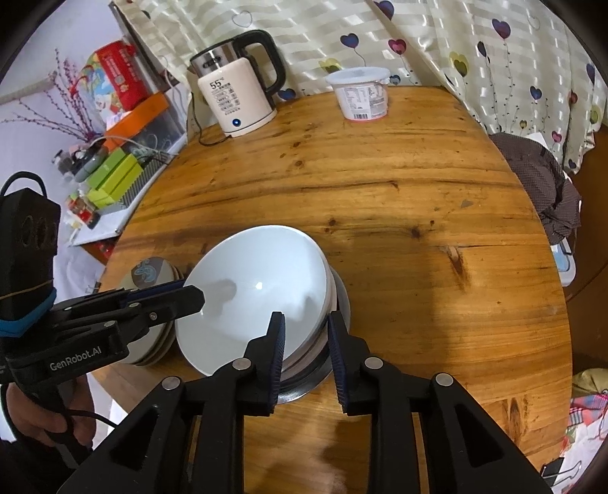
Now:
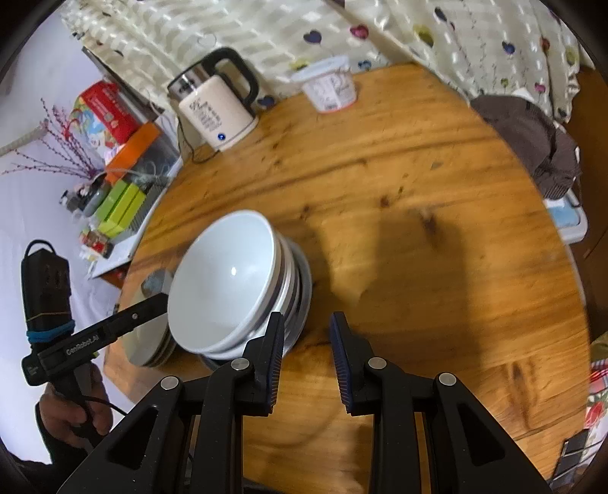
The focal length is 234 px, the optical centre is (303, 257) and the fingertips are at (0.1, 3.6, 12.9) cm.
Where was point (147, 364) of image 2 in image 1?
[137, 362]
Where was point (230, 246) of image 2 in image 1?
[259, 258]
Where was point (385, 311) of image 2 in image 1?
[408, 343]
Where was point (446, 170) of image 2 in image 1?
[475, 211]
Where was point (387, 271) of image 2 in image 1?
[414, 303]
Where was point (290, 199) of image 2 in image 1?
[313, 208]
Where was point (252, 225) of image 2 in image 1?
[290, 240]
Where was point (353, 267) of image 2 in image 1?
[381, 295]
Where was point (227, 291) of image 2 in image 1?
[248, 304]
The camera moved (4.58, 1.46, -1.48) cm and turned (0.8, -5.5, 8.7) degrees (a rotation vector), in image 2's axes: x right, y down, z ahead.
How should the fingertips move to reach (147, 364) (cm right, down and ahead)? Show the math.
In image 1: (137, 362)
Lens distortion: too large to triangulate
Estimated depth ≈ 22.3 cm
Right of the camera ≈ -19.7 cm
Down from the camera ≈ 13.4 cm
Offset = (right, down, depth) - fingertips = (-19.7, 13.4, 22.3) - (0.1, 3.6, 12.9) = (-19.8, 9.8, 9.4) cm
If I closed now, would that point be between the fingertips? no
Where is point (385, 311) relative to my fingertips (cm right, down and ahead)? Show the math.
In image 1: (408, 343)
Lens distortion: too large to triangulate
Estimated depth ≈ 16.7 cm
Right of the camera ≈ 6.2 cm
Down from the camera ≈ 4.1 cm
Offset = (right, down, depth) - fingertips = (6.2, 4.1, 16.7) - (0.1, 3.6, 12.9) = (6.1, 0.5, 3.8) cm
If I closed now, would that point be between the fingertips? no
